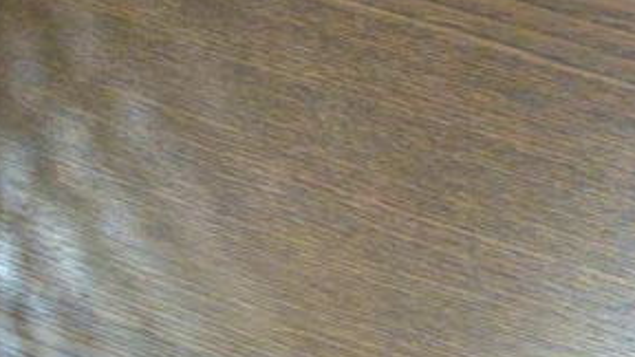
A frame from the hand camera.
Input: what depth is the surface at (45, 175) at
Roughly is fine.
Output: About 244 mm from the camera.
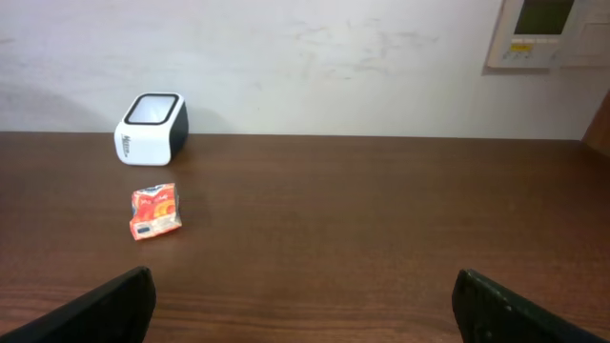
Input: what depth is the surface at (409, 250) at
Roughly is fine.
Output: About 349 mm from the camera.
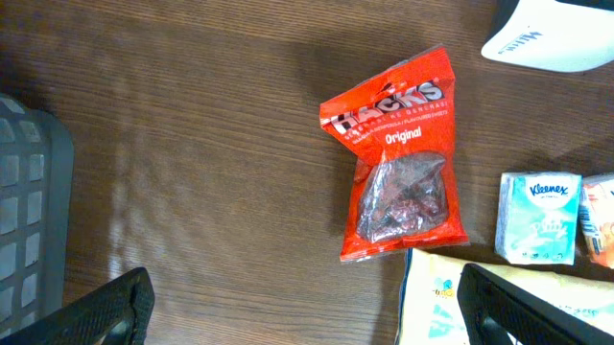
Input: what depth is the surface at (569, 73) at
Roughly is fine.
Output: About 259 mm from the camera.
